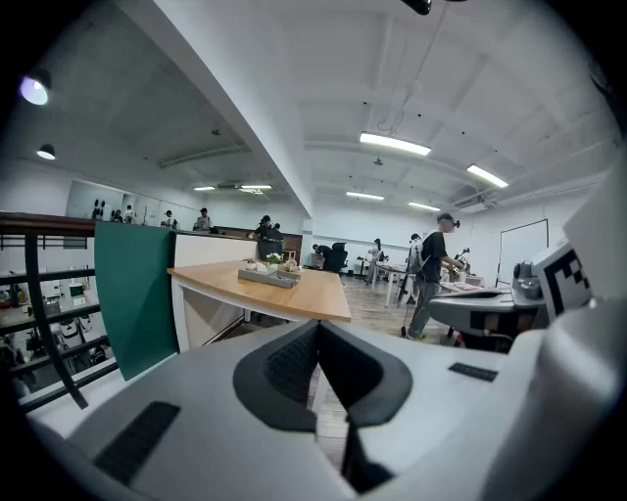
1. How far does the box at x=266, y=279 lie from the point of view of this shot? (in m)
0.80 m
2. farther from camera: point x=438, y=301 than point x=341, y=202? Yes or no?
no
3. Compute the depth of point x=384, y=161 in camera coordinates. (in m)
3.36 m
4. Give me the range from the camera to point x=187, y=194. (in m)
4.86 m
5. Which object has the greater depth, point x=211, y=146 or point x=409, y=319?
point x=211, y=146
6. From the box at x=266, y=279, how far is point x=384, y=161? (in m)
4.13 m
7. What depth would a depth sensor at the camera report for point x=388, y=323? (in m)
1.97 m
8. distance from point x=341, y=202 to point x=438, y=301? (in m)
5.90 m
